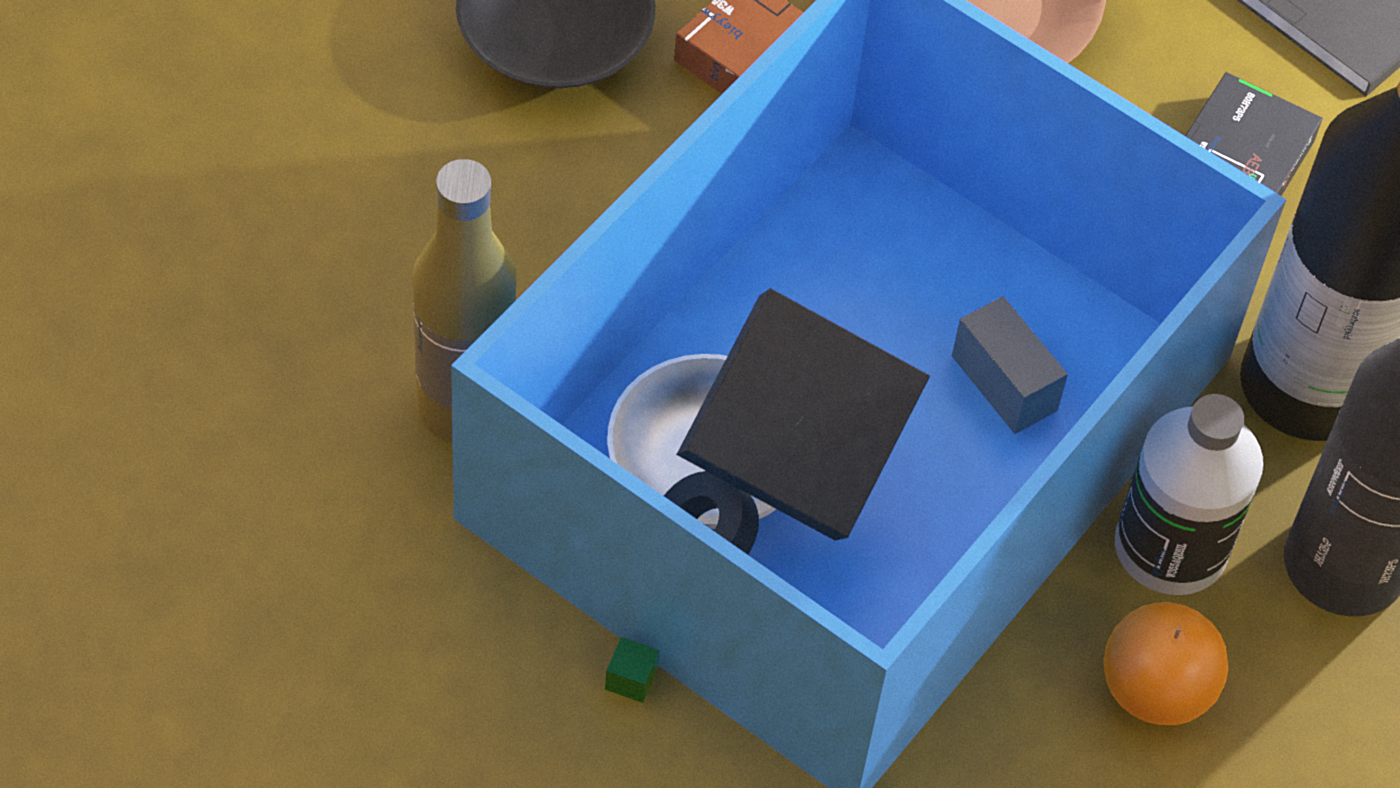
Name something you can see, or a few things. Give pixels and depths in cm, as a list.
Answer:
- box (1255, 131): 210.9 cm
- block (632, 669): 187.8 cm

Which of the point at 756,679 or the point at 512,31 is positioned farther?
the point at 512,31

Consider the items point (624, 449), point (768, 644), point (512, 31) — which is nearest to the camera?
point (768, 644)

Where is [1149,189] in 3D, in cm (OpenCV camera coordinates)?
(27.2, -12.4, 196.6)

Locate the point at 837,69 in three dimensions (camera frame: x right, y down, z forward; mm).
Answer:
(86, -204, 2040)

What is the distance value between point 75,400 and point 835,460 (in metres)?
0.47

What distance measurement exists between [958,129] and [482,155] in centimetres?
30.7

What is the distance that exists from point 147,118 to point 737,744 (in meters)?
0.58

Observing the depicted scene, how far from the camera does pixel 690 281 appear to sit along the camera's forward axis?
2.04 metres

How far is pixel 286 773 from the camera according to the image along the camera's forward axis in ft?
6.09

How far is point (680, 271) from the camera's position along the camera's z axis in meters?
2.01

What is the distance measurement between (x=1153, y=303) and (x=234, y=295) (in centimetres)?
57.5

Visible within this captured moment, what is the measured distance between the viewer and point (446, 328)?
1875 mm

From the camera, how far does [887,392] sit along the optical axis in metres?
1.87

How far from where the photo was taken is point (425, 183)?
2083 millimetres

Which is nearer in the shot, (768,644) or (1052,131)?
(768,644)

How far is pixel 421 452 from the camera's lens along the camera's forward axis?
197.6cm

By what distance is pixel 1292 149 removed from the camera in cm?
210.3
